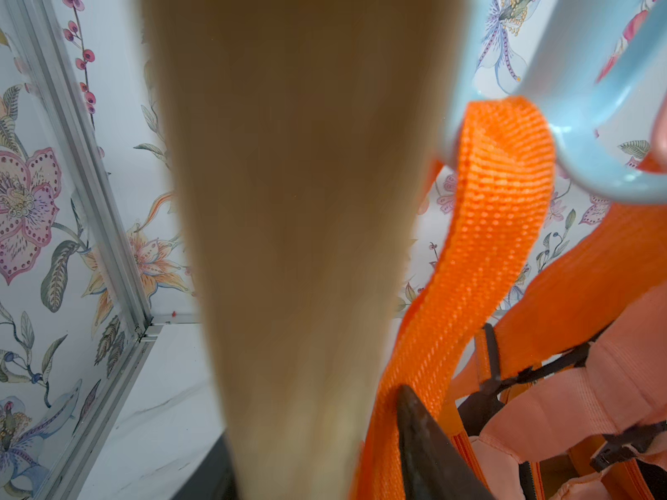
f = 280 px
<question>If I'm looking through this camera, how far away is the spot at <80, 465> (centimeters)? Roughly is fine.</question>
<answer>41 cm</answer>
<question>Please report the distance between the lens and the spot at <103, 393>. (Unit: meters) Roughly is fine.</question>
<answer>0.52 m</answer>
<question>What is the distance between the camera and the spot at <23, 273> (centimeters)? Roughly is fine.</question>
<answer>38 cm</answer>
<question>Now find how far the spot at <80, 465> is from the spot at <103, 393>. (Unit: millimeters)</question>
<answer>135 mm</answer>
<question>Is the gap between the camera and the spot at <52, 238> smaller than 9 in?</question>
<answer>no</answer>
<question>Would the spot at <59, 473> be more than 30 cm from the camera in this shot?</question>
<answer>yes</answer>
